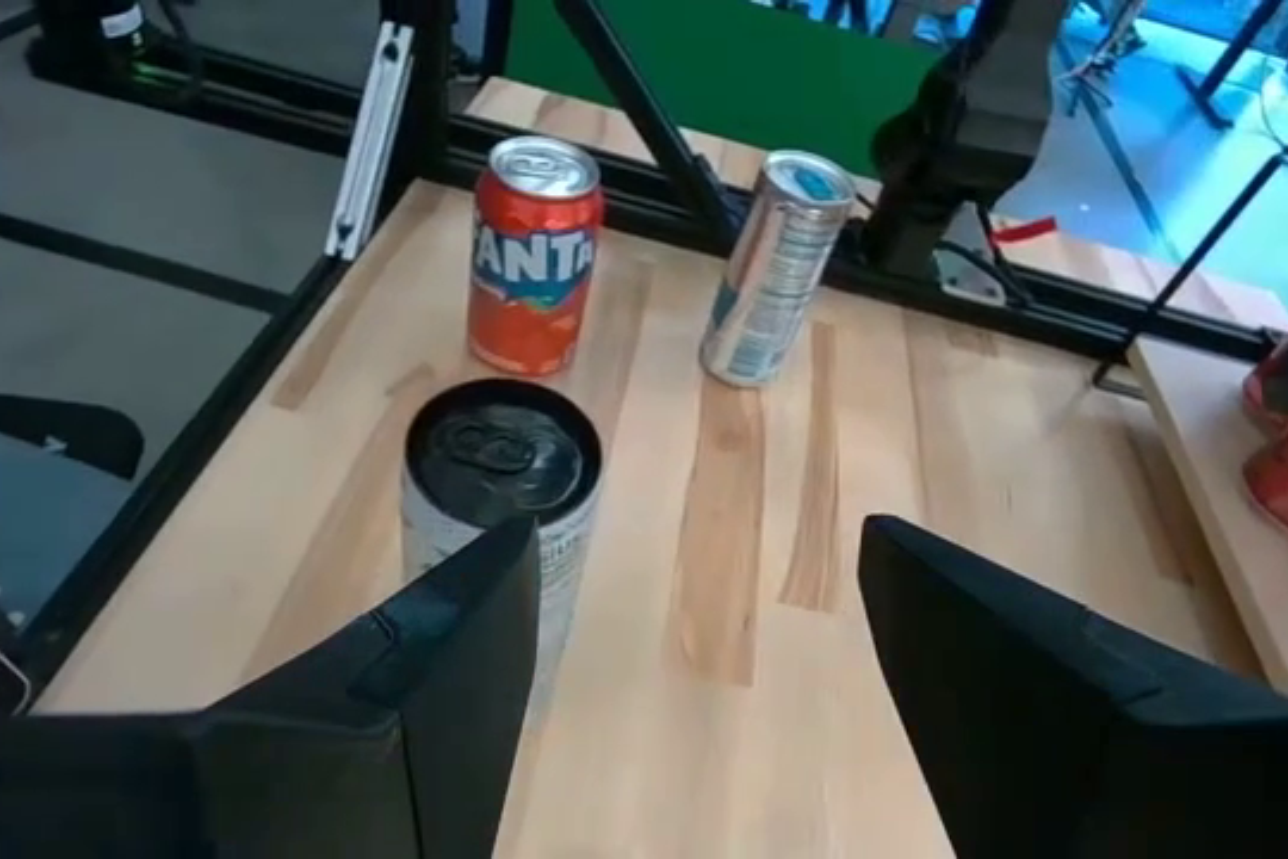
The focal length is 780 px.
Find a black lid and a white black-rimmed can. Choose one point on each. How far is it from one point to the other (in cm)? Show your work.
Black lid: pixel (504, 454), depth ≈ 21.5 cm
White black-rimmed can: pixel (802, 194), depth ≈ 39.4 cm
Gap in the image plane ≈ 17.3 cm
Depth gap = 39.4 − 21.5 = 17.9 cm
Total distance = √(gap in the image plane² + depth gap²) = √(17.3² + 17.9²) = 24.9 cm
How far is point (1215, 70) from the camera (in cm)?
402.7
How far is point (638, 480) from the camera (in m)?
0.417
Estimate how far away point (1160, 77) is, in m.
4.046
